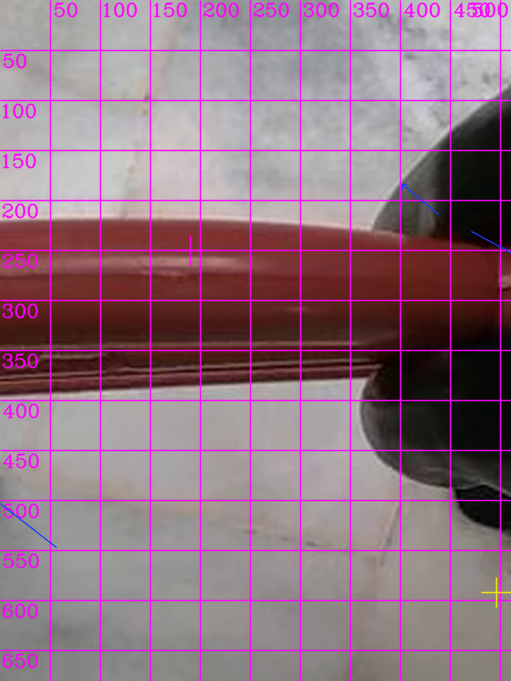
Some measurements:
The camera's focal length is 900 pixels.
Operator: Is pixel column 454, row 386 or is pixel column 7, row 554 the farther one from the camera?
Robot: pixel column 7, row 554
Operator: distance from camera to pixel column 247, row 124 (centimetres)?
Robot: 65.6
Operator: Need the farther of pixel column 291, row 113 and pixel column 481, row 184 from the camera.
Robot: pixel column 291, row 113
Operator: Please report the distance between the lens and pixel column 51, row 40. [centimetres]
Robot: 68.0
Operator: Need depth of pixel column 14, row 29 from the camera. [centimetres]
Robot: 68.4
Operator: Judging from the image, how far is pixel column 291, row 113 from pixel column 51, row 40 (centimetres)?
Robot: 17.8
